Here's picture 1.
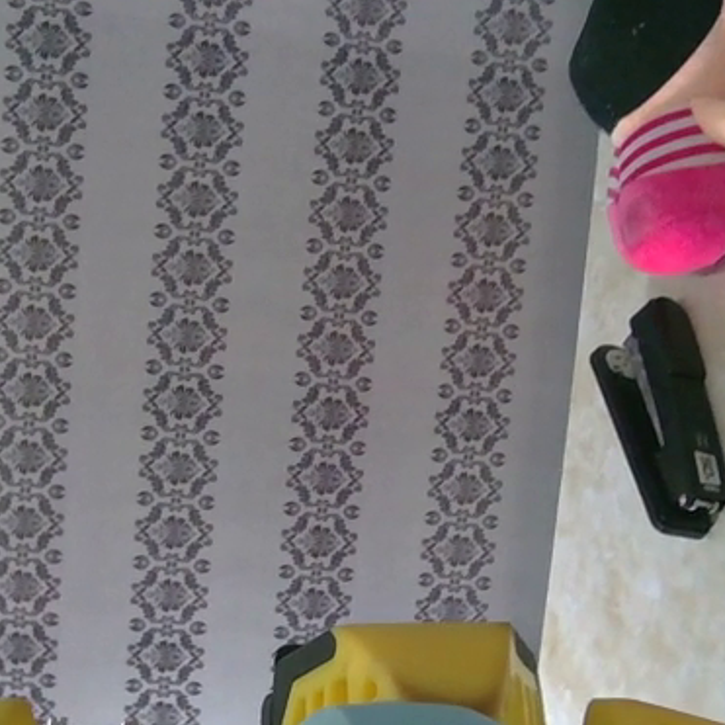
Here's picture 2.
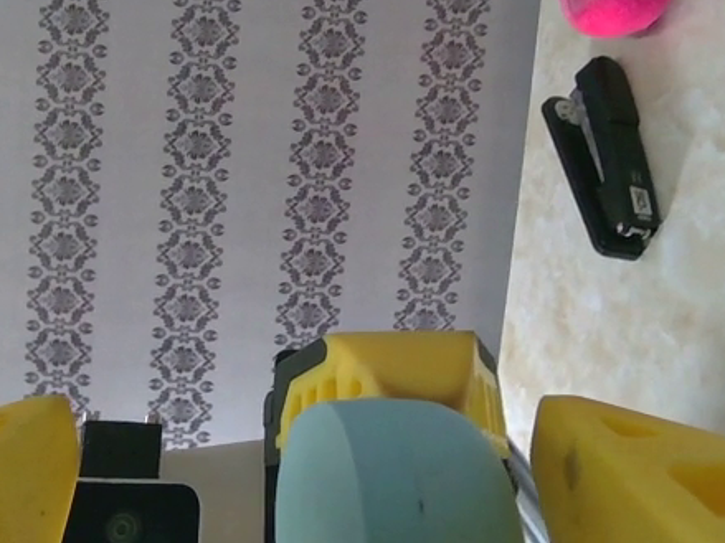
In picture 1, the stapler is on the right.
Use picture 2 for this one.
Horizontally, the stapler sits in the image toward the right.
